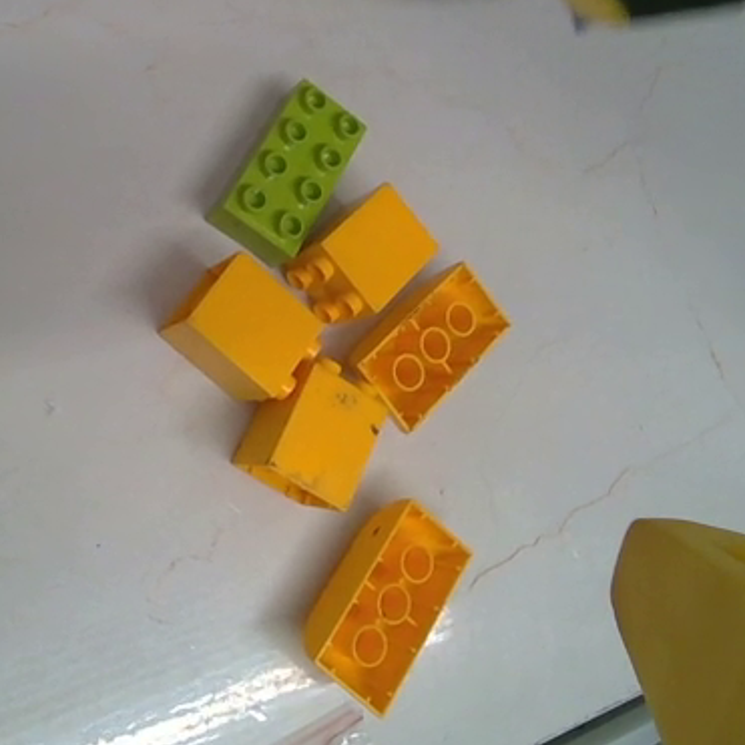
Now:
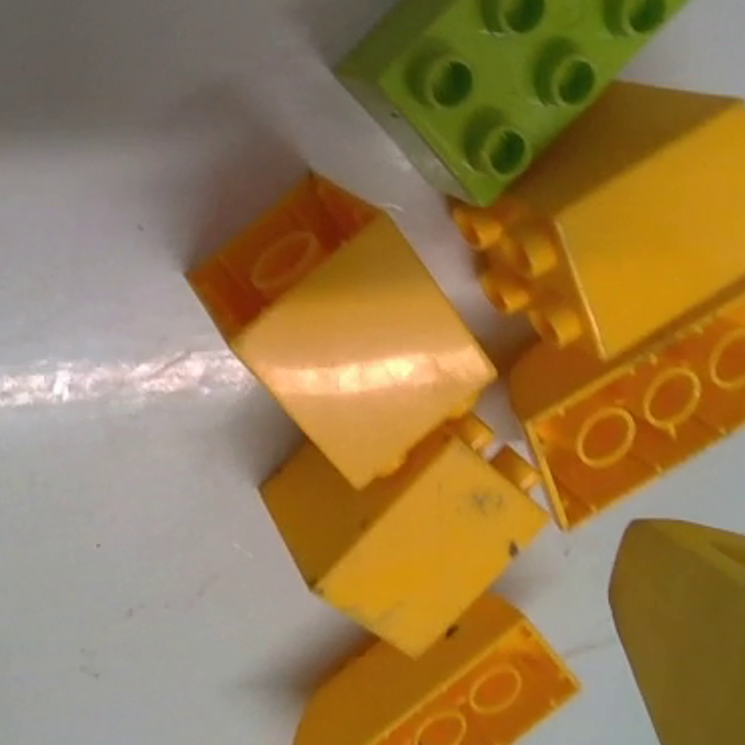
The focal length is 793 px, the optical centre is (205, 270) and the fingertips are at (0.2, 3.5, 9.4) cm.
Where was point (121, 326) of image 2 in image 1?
[130, 369]
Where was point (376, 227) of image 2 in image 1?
[239, 257]
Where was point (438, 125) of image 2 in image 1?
[256, 219]
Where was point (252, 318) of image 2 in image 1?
[190, 313]
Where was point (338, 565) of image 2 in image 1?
[279, 445]
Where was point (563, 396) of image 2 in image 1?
[372, 348]
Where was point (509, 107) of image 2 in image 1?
[286, 206]
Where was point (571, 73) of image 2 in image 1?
[309, 187]
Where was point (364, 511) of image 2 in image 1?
[283, 416]
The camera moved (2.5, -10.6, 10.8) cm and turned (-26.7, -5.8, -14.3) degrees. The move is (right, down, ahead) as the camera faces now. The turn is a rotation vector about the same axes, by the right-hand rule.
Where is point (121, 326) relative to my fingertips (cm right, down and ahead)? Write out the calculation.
In image 1: (130, 369)
Lens distortion: small
Corrected for the turn = (130, 369) rotated by (26.7, 5.8, 14.3) degrees = (234, -21)
Shift in y = -21 - 326 = -347 px
Pixels from centre = -21 - 270 = -291 px
Depth = (focal length * move down - pixels from centre * move ahead) / shift = (793 * (-10.6) - (-291) * 10.8) / (-347) = (-8405.8 - (-3142.8)) / (-347) = -5263 / (-347) = 15.2 cm
Right of the camera = (x - centre x) * depth / focal length = (121 - 205) * 15.2 / 793 = -1.6 cm
Down from the camera = (y - centre y) * depth / focal length = (326 - 270) * 15.2 / 793 = 1.1 cm
From the fingertips = (right, down, depth) - fingertips = (-1.6, 1.1, 15.2) - (0.2, 3.5, 9.4) = (-1.8, -2.4, 5.8) cm
Between the fingers? no
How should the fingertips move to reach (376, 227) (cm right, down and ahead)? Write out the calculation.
In image 1: (239, 257)
Lens distortion: small
Corrected for the turn = (239, 257) rotated by (26.7, 5.8, 14.3) degrees = (384, -122)
Shift in y = -122 - 227 = -349 px
Pixels from centre = -122 - 270 = -392 px
Depth = (focal length * move down - pixels from centre * move ahead) / shift = (793 * (-10.6) - (-392) * 10.8) / (-349) = (-8405.8 - (-4233.6)) / (-349) = -4172.2 / (-349) = 12.0 cm
Right of the camera = (x - centre x) * depth / focal length = (376 - 205) * 12.0 / 793 = 2.6 cm
Down from the camera = (y - centre y) * depth / focal length = (227 - 270) * 12.0 / 793 = -0.7 cm
From the fingertips = (right, down, depth) - fingertips = (2.6, -0.7, 12.0) - (0.2, 3.5, 9.4) = (2.4, -4.2, 2.6) cm
Between the fingers? no
